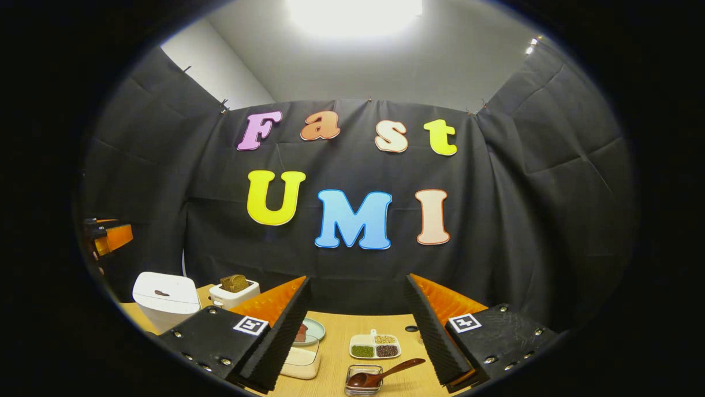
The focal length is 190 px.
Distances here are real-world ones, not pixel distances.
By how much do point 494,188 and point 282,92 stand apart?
285.1 centimetres

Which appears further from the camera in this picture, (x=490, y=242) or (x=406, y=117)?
(x=406, y=117)

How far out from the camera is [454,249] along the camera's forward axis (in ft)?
2.56

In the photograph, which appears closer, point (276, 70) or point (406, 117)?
point (406, 117)

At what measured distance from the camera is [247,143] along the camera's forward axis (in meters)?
0.95

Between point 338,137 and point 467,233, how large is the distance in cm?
88.8

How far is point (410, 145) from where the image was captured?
942 mm

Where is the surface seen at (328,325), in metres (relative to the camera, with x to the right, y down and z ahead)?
(-0.098, 0.554, 0.558)

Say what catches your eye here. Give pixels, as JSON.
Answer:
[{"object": "small wire-mesh holder", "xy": [364, 382]}]

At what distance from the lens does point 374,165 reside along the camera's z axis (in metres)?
0.92

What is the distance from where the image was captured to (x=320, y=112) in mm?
1006

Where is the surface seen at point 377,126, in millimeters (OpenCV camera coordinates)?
(143, -468, 984)

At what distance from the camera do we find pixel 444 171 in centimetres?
88.7

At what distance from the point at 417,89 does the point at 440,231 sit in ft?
6.64

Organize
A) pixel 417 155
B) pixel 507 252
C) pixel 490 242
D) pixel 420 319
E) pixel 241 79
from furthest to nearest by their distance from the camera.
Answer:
1. pixel 241 79
2. pixel 417 155
3. pixel 490 242
4. pixel 507 252
5. pixel 420 319

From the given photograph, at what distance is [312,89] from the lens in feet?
6.98

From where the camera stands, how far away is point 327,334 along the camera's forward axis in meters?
0.48

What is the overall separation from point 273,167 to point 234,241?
19.92 inches
